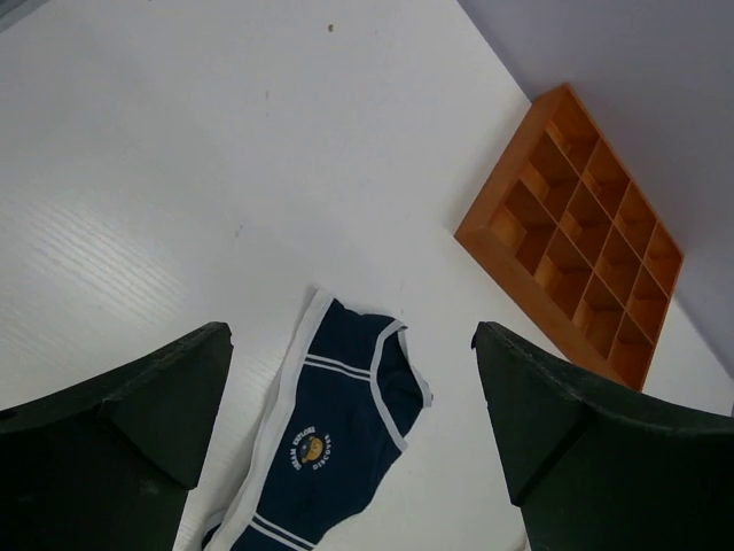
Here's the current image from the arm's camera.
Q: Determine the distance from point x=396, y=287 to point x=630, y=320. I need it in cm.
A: 36.0 cm
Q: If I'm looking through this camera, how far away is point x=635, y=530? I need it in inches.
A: 2.6 in
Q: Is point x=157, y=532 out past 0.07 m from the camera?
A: Yep
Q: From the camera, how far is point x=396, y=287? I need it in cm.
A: 46.4 cm
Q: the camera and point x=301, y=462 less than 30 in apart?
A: Yep
